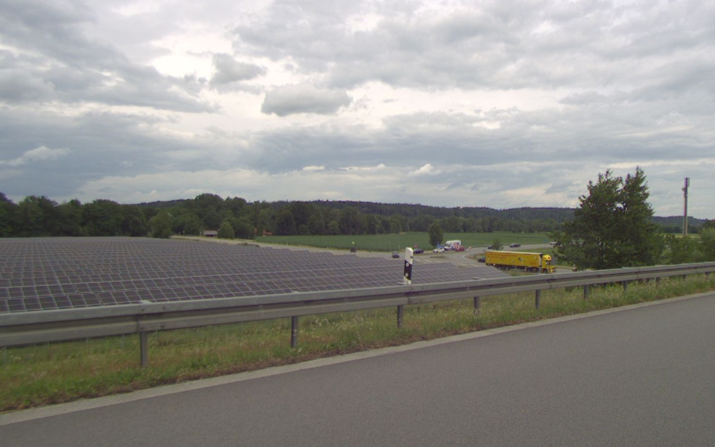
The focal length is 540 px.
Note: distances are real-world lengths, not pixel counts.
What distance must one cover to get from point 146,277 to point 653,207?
55578mm

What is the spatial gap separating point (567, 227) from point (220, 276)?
1990 inches

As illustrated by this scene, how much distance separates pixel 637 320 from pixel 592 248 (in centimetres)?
1852

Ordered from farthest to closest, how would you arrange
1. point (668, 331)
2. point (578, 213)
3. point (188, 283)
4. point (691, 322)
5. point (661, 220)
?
point (188, 283), point (578, 213), point (661, 220), point (691, 322), point (668, 331)

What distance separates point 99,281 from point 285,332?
24.6 m

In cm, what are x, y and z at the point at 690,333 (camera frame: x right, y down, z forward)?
(511, 163, 794)

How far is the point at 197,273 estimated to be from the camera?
75987mm

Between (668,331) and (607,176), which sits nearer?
(668,331)

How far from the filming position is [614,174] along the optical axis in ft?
92.2

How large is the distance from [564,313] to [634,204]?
1878 cm

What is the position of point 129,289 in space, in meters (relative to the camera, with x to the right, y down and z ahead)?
(-22.39, 6.28, 53.98)

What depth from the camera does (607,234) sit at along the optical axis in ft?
85.7

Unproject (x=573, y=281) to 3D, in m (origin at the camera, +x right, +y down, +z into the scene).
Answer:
(4.62, 1.19, 11.21)

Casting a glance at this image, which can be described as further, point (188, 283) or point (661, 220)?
point (188, 283)

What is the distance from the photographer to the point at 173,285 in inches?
2518

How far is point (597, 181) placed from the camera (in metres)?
27.3

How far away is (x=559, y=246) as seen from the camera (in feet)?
95.0

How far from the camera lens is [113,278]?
6918 cm

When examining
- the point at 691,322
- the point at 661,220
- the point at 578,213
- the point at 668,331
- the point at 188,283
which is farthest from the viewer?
the point at 188,283

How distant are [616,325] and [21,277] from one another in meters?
71.1

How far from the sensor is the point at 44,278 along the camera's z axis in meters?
65.3

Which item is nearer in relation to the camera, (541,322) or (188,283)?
(541,322)

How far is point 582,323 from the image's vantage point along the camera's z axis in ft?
29.3
